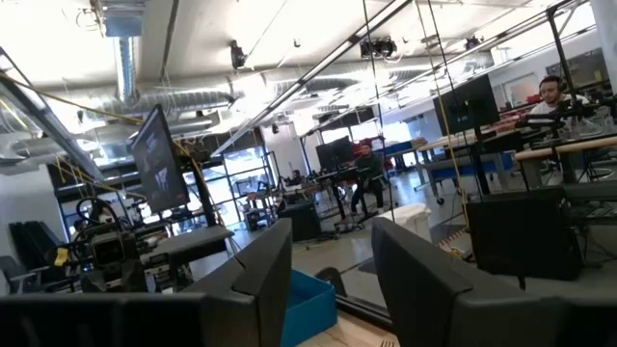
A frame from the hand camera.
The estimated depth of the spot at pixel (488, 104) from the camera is 2.575 meters.
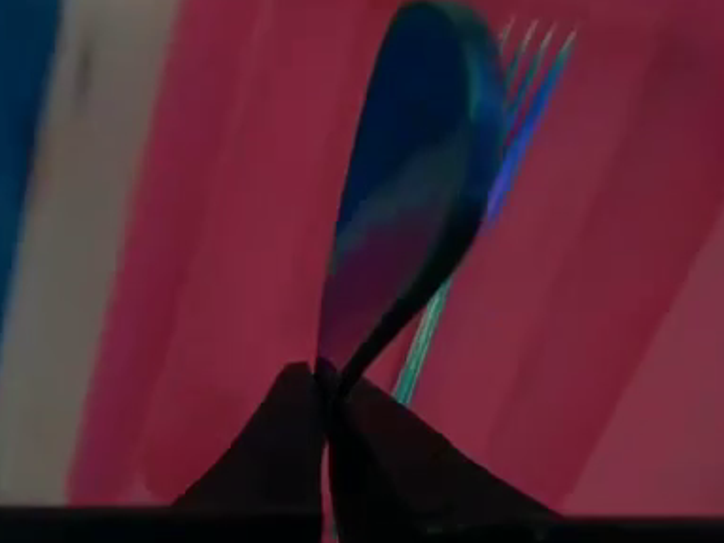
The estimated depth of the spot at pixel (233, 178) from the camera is 0.218 meters.
